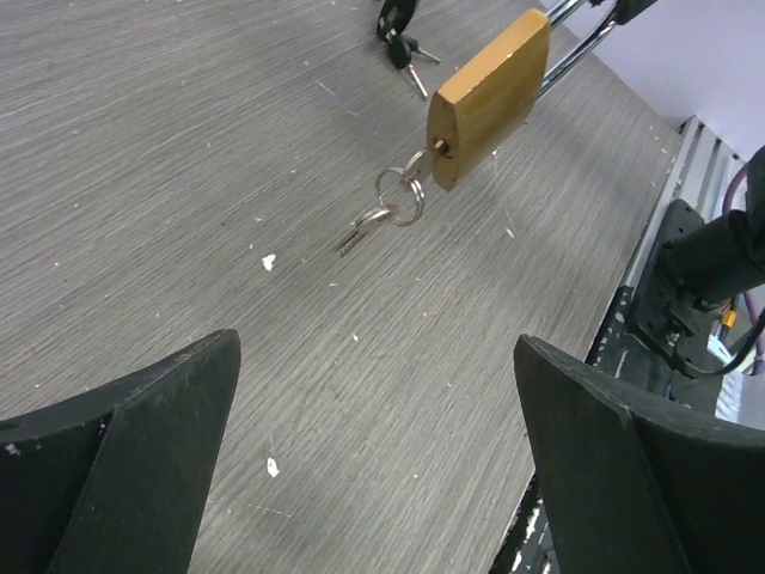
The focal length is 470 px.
(1) Quick one: fingertip distance to the key at column 399, row 53?
Solution: 0.302 m
(2) How far left/right must the TCP travel to sit in line with the brass padlock at column 490, row 96?
Solution: right by 0.037 m
